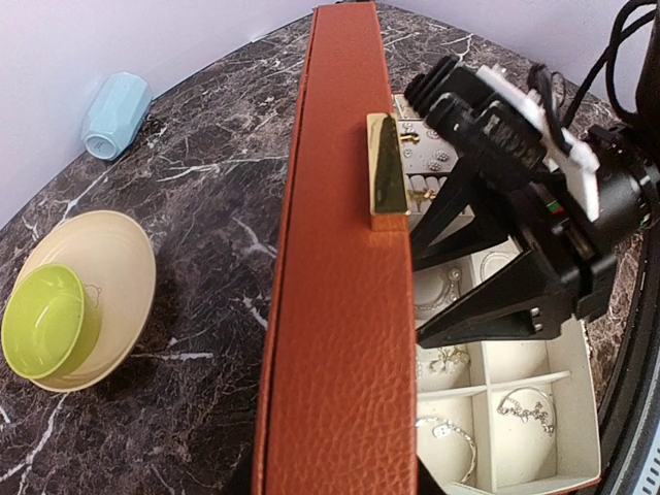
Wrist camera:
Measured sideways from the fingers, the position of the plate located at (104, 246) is 0.24m to the left.
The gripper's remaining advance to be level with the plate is 0.24m.
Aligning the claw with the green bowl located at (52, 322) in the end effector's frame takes 0.28m to the left and 0.10m down.
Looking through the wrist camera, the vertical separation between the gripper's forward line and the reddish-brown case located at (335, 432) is 0.03m up.
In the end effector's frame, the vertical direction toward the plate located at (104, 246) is down.
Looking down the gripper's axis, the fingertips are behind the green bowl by 0.16m.
